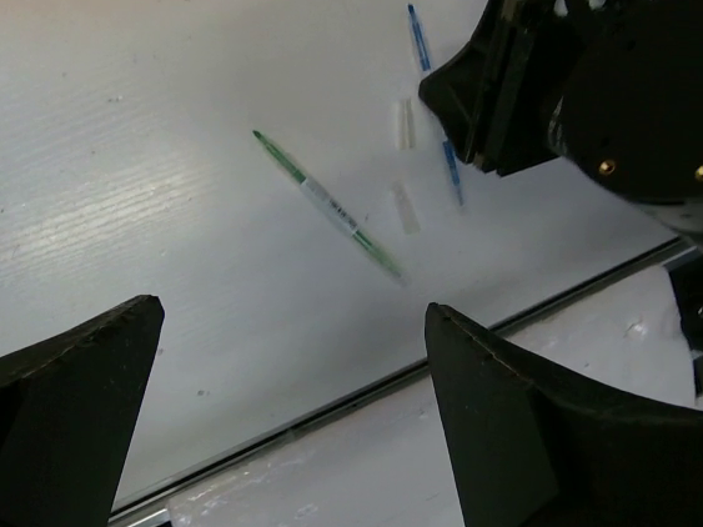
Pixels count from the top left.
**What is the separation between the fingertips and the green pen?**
Roughly 18.3 cm

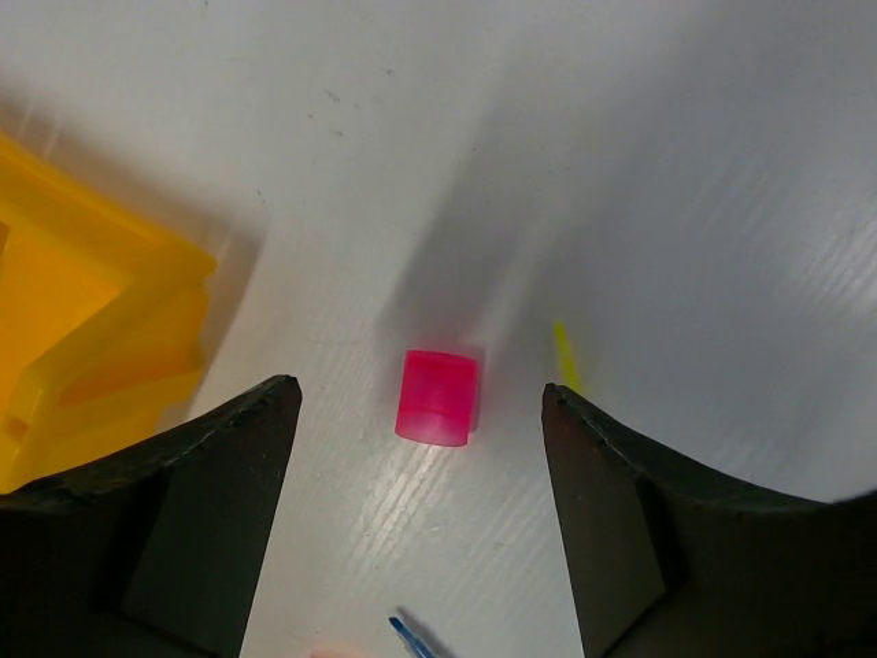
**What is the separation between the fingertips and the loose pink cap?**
Roughly 3.9 cm

